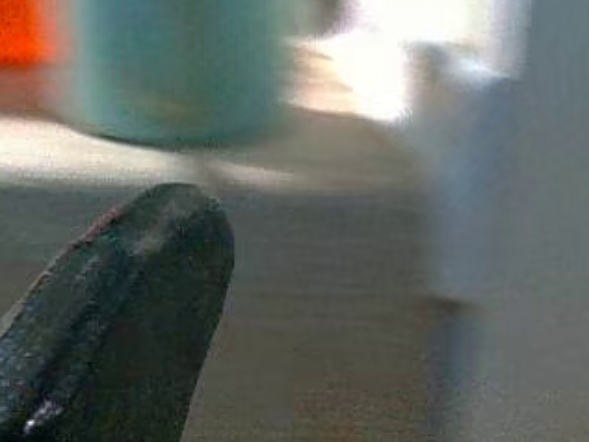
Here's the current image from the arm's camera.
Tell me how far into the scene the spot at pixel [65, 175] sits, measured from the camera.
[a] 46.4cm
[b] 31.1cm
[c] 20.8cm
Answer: [c]
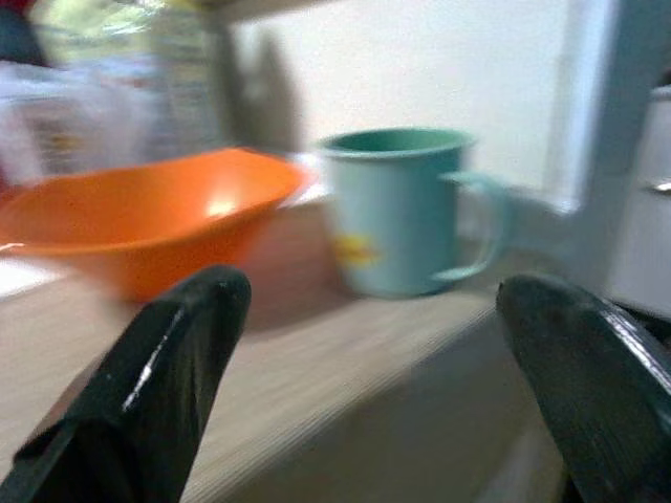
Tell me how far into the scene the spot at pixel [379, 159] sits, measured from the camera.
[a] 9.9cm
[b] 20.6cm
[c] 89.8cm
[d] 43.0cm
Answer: [b]
